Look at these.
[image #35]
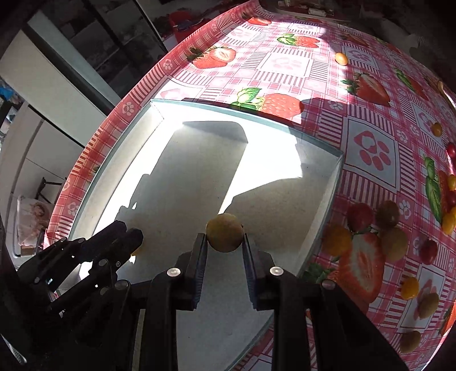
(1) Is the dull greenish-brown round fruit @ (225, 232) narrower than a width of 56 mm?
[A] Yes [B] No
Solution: [A]
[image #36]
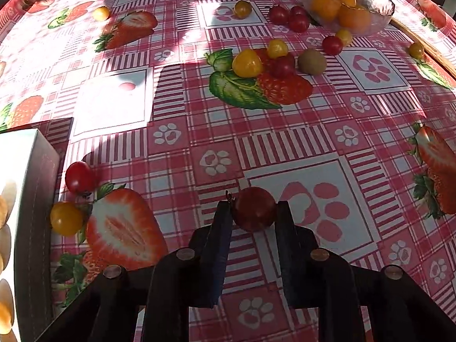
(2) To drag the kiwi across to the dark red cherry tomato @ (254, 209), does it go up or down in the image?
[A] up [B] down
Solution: [B]
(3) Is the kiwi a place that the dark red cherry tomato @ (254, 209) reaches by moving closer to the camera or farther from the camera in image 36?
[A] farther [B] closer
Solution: [A]
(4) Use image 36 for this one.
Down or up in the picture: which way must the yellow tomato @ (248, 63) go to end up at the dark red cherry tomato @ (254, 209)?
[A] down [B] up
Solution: [A]
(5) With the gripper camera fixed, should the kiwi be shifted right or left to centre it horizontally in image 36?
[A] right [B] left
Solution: [B]
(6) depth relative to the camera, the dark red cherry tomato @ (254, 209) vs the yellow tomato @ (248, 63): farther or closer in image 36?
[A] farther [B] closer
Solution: [B]
